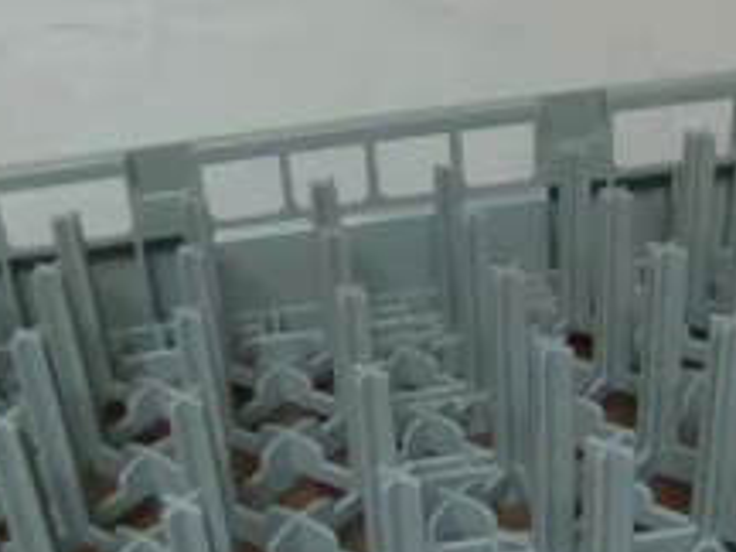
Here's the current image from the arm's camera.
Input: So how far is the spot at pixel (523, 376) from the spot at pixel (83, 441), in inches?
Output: 6.8 inches.
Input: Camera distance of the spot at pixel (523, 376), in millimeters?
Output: 415 millimeters.
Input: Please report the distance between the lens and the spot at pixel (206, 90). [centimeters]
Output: 58.9 centimeters.
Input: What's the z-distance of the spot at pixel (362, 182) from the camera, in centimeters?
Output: 51.3 centimeters.
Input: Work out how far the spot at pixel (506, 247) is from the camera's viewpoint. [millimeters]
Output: 525 millimeters.
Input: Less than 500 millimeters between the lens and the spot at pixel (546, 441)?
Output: Yep.
